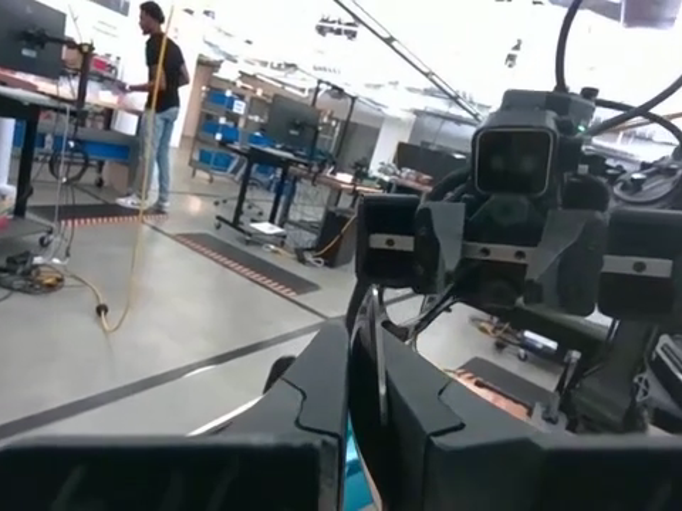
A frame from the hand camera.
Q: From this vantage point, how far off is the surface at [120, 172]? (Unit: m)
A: 4.63 metres
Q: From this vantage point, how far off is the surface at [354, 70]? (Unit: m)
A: 5.47 metres
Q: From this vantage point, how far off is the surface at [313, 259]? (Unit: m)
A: 4.44 metres
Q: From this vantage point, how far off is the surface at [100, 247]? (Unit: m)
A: 3.23 metres
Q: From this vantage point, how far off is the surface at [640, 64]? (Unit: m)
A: 4.15 metres
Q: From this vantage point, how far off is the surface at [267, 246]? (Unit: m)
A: 4.49 metres
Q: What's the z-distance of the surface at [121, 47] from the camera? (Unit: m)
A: 4.72 metres
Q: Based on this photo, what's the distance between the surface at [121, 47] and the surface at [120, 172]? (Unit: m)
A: 1.35 metres
